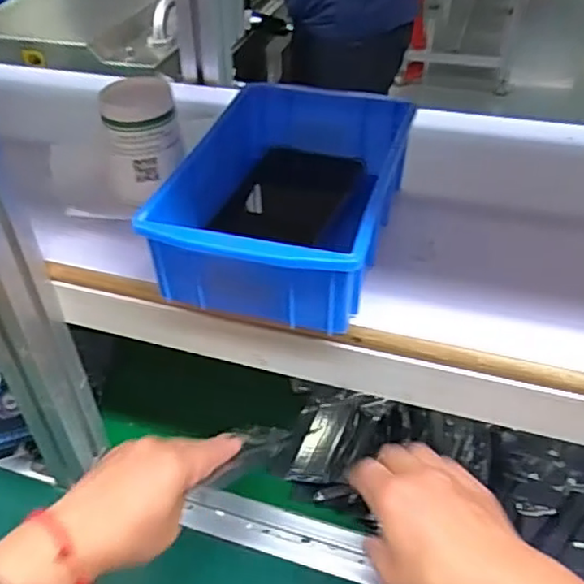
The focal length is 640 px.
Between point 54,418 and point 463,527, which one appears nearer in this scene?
point 463,527

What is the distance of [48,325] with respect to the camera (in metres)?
0.442

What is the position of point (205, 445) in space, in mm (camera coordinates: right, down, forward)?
(-60, 107, 439)

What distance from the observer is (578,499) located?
0.521m

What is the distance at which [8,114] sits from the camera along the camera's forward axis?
0.474 metres

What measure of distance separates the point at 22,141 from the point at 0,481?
30.8 cm

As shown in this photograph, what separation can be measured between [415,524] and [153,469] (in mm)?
163

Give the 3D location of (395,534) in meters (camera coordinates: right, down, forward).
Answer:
(0.060, 0.143, 0.378)

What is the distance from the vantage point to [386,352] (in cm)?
38.3

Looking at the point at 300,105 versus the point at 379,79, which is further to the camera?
the point at 379,79

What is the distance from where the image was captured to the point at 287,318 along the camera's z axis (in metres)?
0.373

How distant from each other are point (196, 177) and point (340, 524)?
31.2 cm

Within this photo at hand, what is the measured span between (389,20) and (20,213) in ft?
4.003

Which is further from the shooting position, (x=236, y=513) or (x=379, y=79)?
(x=379, y=79)

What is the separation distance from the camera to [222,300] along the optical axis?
0.383m

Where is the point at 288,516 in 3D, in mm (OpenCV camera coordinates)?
(-3, 194, 550)

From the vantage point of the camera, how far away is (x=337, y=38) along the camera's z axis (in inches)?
56.34

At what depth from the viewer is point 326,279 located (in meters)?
0.346

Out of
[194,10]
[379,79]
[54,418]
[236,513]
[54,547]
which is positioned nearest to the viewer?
[54,547]

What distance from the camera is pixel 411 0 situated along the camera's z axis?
1422 mm

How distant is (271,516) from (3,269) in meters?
0.307

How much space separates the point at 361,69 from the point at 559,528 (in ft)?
3.848

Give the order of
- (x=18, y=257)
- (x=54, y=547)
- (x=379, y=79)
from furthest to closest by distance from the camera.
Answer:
(x=379, y=79), (x=18, y=257), (x=54, y=547)
